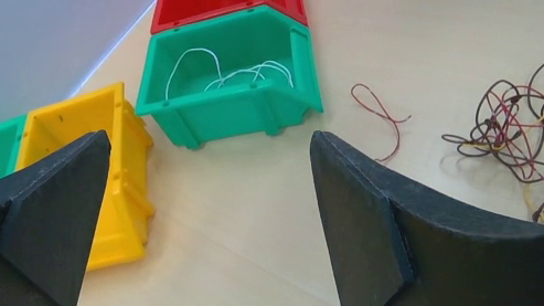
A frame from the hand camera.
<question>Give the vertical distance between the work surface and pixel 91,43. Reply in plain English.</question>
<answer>Pixel 91,43 is 2.8 cm above the work surface.</answer>
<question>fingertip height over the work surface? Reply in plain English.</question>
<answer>The fingertips are 25.5 cm off the work surface.</answer>
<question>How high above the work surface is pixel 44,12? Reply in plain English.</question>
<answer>Measured up from the work surface, pixel 44,12 is at 11.0 cm.</answer>
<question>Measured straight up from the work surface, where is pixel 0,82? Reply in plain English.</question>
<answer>Pixel 0,82 is 8.5 cm above the work surface.</answer>
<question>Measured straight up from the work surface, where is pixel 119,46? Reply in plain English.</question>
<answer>Relative to the work surface, the height of pixel 119,46 is 0.0 cm.</answer>
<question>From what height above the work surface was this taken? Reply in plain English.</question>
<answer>The lens's height over the work surface is 36.9 cm.</answer>
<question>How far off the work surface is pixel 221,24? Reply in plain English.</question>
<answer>Pixel 221,24 is 7.8 cm above the work surface.</answer>
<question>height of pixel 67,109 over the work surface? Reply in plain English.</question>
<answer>Pixel 67,109 is 7.5 cm above the work surface.</answer>
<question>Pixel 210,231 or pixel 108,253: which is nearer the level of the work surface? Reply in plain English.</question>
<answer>The one that's lower is pixel 210,231.</answer>
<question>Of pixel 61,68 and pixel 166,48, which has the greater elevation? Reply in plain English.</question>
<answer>Of pixel 61,68 and pixel 166,48, pixel 166,48 is higher.</answer>
